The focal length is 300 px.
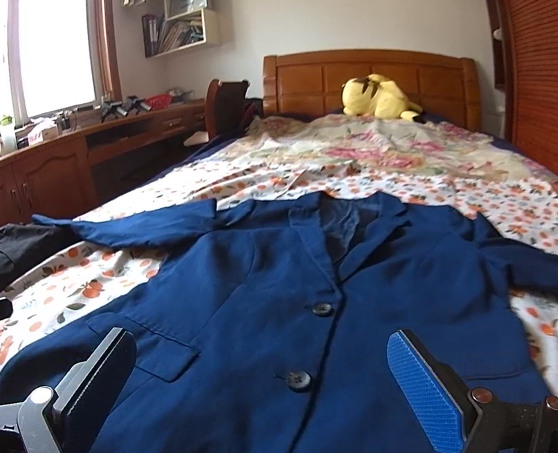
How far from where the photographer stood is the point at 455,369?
0.19m

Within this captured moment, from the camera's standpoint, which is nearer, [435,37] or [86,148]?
[86,148]

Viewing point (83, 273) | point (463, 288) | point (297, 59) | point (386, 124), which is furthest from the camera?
point (297, 59)

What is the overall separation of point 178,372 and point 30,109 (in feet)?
5.82

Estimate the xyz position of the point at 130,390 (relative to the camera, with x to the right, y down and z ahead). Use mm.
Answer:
(-116, 128, 189)

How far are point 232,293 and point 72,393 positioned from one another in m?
0.27

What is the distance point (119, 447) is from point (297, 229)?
37.5 cm

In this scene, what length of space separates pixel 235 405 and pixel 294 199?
0.45m

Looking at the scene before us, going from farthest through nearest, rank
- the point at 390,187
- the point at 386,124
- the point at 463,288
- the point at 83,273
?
the point at 386,124 > the point at 390,187 > the point at 83,273 > the point at 463,288

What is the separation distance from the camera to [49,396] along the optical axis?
0.06 meters

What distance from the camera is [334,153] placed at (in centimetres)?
103.9

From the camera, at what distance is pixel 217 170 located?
0.94 m

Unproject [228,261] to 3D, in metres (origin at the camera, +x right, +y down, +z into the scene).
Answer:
(-0.066, 0.046, 0.390)

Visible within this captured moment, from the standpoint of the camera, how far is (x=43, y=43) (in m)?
1.11

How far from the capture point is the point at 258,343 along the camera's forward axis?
252 millimetres

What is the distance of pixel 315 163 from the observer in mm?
900

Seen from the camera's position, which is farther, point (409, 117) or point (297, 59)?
point (297, 59)

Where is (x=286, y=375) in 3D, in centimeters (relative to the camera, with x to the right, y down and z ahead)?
(0.7, 11.6, 21.4)

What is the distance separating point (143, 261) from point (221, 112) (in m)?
1.13

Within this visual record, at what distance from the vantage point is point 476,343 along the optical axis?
21.7cm

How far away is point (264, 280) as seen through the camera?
13.99 inches

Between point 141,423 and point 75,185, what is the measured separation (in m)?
1.23

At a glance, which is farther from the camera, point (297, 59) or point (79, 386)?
point (297, 59)
